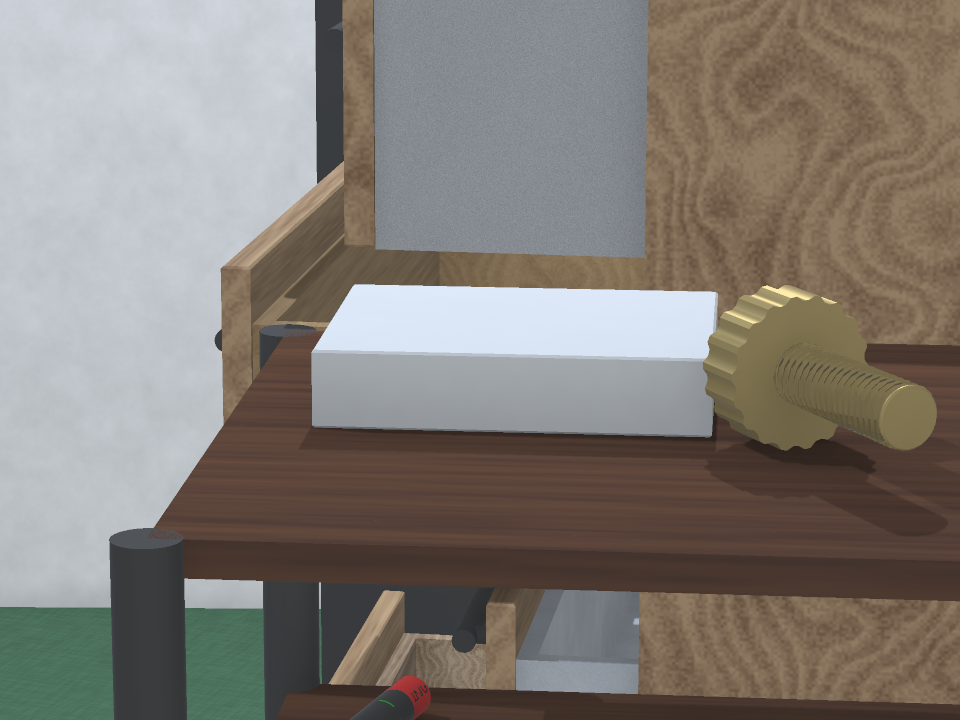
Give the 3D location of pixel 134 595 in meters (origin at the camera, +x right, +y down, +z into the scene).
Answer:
(-0.094, 0.064, 0.837)

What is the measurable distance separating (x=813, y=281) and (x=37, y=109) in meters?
3.242

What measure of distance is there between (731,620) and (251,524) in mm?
398

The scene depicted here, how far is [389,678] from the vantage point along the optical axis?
1.630 m

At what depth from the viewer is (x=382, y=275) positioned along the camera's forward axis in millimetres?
1473

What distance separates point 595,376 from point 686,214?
245mm

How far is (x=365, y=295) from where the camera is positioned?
1.033 metres

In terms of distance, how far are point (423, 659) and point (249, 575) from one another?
86.1 cm

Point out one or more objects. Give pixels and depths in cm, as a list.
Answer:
- bolt [807,376]: 91.0 cm

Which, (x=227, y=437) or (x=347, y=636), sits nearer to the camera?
(x=227, y=437)

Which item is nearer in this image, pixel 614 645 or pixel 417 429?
pixel 417 429

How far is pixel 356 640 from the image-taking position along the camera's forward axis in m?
1.617

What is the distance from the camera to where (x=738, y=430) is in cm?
94.0

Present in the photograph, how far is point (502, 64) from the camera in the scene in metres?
1.190

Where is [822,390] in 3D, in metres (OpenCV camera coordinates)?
(0.100, 0.009, 0.901)

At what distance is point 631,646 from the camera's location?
5.159 ft

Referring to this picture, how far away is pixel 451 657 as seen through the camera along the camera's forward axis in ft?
5.559

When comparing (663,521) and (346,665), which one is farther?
(346,665)
